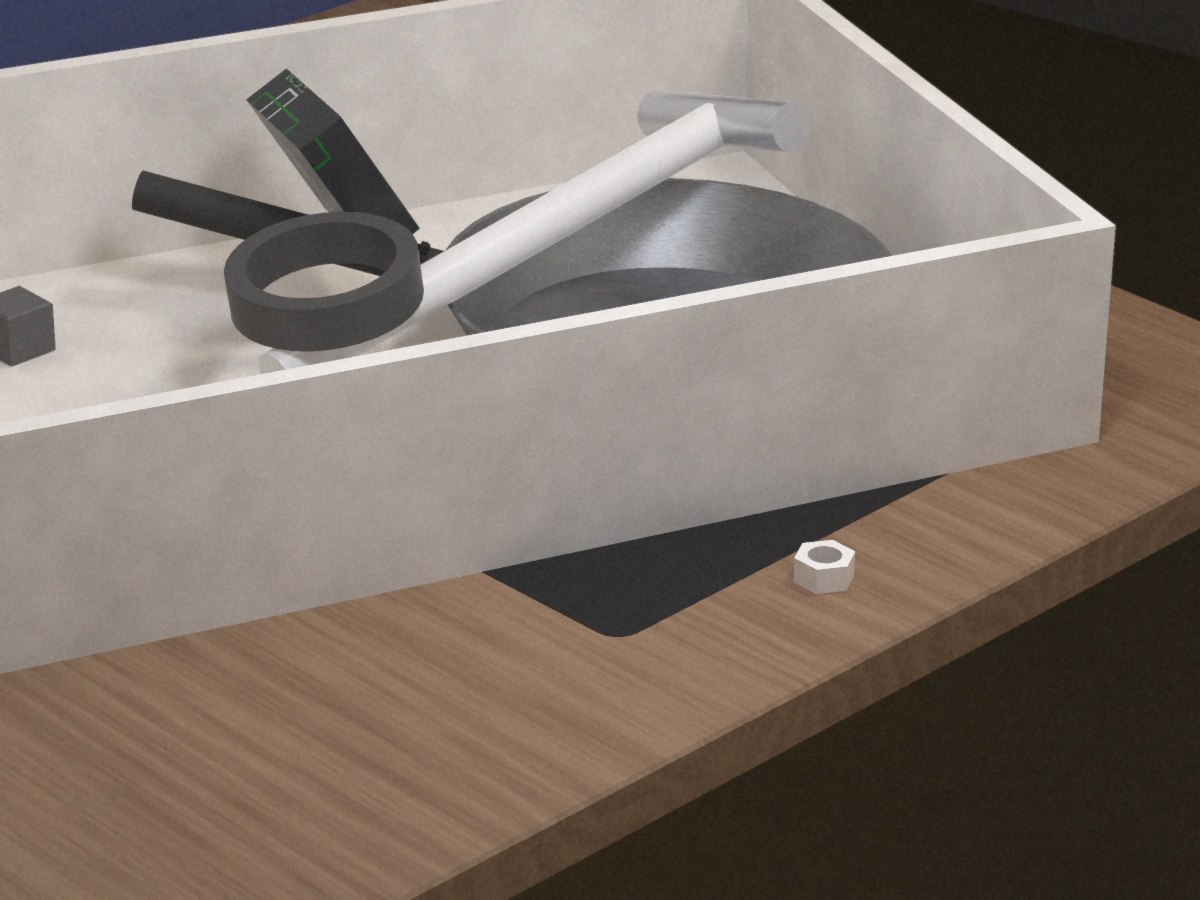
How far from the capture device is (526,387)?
181.1cm

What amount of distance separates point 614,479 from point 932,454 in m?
0.17

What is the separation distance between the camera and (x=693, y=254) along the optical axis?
2.12 meters

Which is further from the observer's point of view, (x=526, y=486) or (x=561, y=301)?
(x=561, y=301)

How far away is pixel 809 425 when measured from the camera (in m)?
1.89

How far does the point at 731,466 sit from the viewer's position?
6.166ft

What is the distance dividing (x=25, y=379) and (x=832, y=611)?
1.515ft

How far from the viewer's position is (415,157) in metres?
2.19

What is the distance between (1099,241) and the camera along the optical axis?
191.0 centimetres

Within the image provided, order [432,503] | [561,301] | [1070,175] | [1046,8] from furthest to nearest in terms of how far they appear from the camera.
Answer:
[1046,8] → [1070,175] → [561,301] → [432,503]

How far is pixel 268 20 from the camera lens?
2.44 m

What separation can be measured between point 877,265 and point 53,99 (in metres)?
0.48

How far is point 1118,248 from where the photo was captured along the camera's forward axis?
13.270 feet

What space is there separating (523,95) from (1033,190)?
361 millimetres

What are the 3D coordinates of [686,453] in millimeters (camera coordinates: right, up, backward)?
(41, -2, -1865)

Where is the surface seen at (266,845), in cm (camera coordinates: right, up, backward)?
(-14.0, -16.6, -164.3)

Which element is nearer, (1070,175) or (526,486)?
(526,486)
